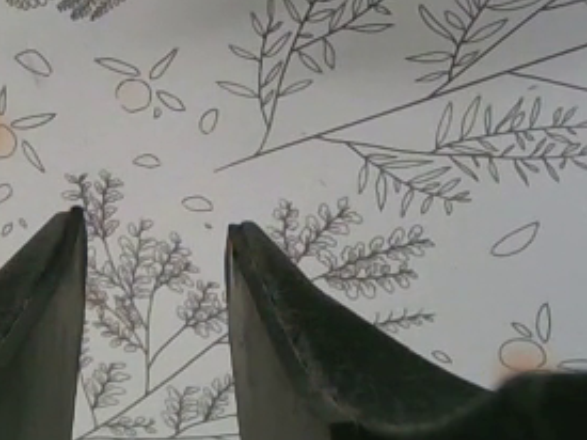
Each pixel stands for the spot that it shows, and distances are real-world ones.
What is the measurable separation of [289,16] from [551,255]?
7.6 cm

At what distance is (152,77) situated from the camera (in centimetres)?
18.0

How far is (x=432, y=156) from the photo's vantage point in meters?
0.182

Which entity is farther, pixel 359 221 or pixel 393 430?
pixel 359 221

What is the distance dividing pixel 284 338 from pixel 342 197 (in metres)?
0.098

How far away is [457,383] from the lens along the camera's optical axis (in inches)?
3.24

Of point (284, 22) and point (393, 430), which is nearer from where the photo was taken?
point (393, 430)

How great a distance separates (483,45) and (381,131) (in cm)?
2.7

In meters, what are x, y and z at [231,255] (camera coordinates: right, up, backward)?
(-0.010, -0.005, -0.132)

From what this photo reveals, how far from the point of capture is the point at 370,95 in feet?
0.581

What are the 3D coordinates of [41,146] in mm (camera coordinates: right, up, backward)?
(-59, 17, -191)

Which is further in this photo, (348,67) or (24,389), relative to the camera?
(348,67)

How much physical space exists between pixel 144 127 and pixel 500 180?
0.077 metres

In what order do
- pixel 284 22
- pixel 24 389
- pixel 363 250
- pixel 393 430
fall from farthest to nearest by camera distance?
1. pixel 363 250
2. pixel 284 22
3. pixel 24 389
4. pixel 393 430

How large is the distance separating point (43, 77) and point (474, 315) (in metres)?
0.111

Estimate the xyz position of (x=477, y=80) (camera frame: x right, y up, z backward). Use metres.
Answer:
(0.036, 0.028, -0.173)

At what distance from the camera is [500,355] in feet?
0.666

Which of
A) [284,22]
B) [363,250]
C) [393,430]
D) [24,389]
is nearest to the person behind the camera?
[393,430]

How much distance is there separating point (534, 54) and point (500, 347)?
2.70 inches

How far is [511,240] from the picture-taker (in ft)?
0.621

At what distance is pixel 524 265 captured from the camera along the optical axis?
0.630ft

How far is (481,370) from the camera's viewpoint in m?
0.206

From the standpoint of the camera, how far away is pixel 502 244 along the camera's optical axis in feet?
0.623
